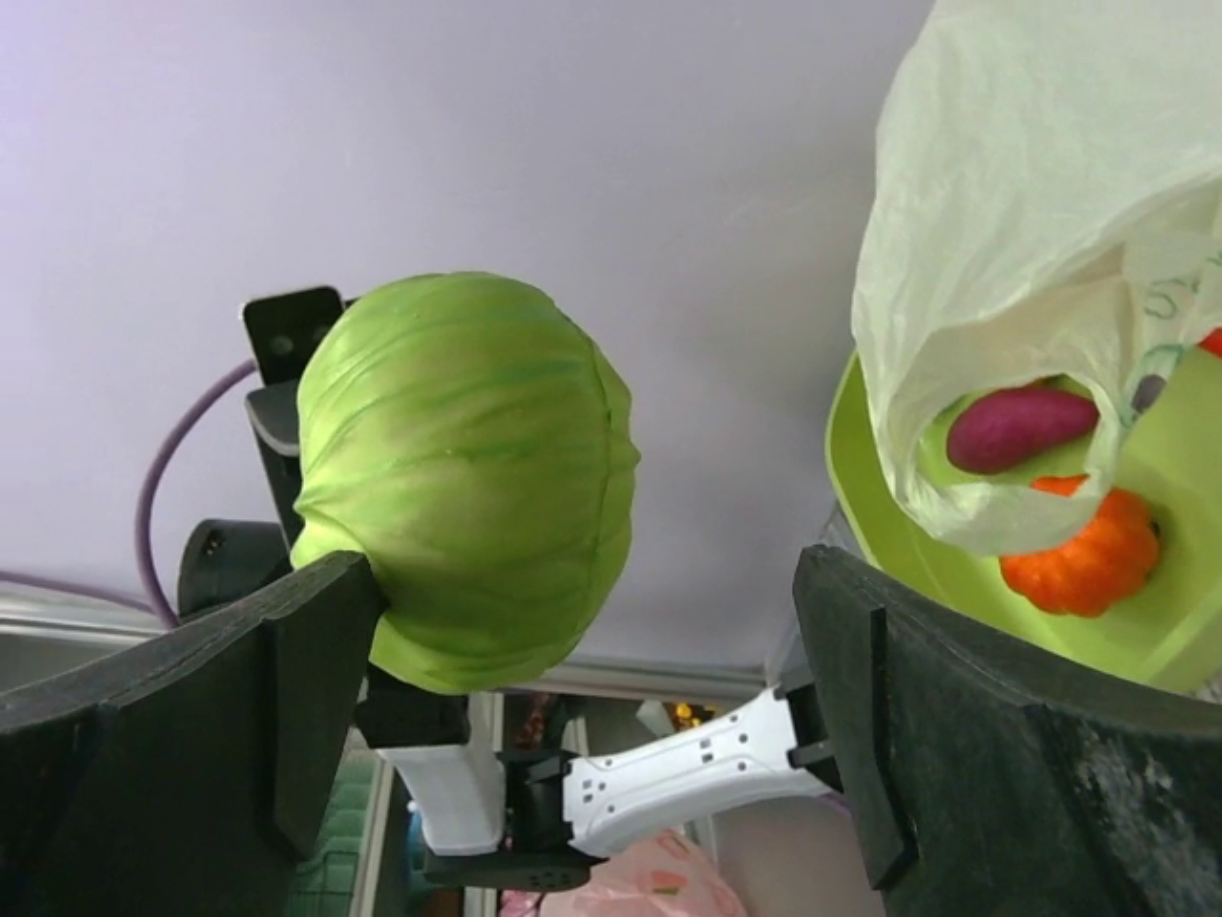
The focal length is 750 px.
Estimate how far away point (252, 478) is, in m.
0.711
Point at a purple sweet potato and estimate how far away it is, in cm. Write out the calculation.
Pixel: (1012, 425)
Endpoints: (947, 454), (1078, 396)
Span in the image = sqrt((1078 - 947)^2 + (454 - 396)^2) = 143 px
Real span ≈ 9.4 cm
Depth = focal length * real span / span in the image = 750 * 9.4 / 143 = 49.3 cm
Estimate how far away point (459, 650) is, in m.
0.156
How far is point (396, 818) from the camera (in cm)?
200.8
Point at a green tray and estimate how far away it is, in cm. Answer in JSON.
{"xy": [1173, 467], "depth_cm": 42.1}
